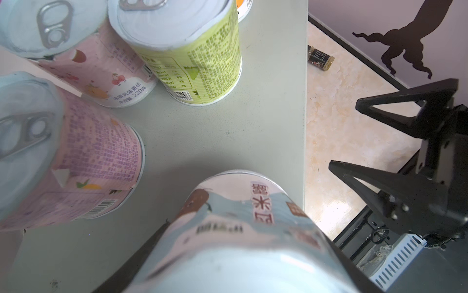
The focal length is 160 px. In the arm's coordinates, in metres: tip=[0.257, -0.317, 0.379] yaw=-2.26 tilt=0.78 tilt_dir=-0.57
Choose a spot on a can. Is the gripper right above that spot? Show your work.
Can: pixel (72, 154)
Where the gripper would land: (238, 227)
Error right in the picture: about -0.077 m
Error up in the picture: about 0.038 m
Picture right, in the arm's axes = (cos(yaw), sin(yaw)) = (cos(-2.26), sin(-2.26)) = (-0.636, -0.772)
Picture up, in the arm's axes = (-sin(yaw), cos(yaw)) = (0.772, -0.636)
Move = error right * picture right + error up * picture up = -0.077 * (-0.636, -0.772) + 0.038 * (0.772, -0.636) = (0.078, 0.035) m
New position = tip + move = (0.257, -0.317) + (0.078, 0.035) = (0.335, -0.282) m
Length of the move = sqrt(0.078^2 + 0.035^2) = 0.085 m
Lined up (within 0.02 m)? 0.085 >= 0.02, so no
